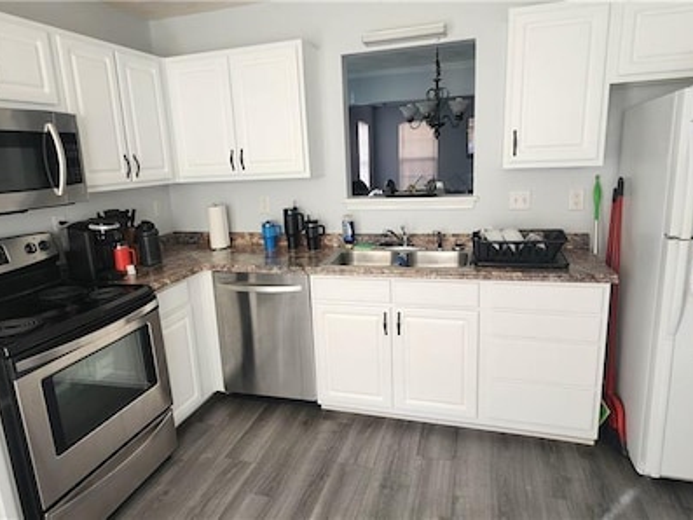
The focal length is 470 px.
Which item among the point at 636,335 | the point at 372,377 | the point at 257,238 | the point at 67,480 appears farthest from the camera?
the point at 257,238

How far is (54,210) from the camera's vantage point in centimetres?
238

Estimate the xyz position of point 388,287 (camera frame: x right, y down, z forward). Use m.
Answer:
(0.21, 0.14, 2.38)

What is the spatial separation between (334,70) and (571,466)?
2434 millimetres

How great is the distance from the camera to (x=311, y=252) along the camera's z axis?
290 cm

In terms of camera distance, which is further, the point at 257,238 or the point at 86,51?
the point at 257,238

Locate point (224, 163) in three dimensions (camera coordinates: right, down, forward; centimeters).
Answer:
(-74, -58, 276)

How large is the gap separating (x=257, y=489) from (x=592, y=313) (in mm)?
1709

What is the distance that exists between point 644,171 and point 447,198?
39.0 inches

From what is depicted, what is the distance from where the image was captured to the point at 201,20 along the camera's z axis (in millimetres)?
2943

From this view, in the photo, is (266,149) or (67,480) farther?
(266,149)

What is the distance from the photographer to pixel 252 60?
8.44 feet

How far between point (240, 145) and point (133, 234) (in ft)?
2.59

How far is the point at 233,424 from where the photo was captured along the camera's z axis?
2.60 m

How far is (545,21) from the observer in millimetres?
2172

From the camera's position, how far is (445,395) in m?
2.44

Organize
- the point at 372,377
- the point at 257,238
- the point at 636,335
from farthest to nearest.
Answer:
the point at 257,238
the point at 372,377
the point at 636,335

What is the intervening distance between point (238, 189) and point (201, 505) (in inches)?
75.1

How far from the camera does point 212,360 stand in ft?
9.02

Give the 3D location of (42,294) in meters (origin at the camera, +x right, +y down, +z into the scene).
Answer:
(-1.37, 0.15, 2.04)

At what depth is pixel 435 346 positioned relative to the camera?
2390mm

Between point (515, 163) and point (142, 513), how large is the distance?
7.73 feet
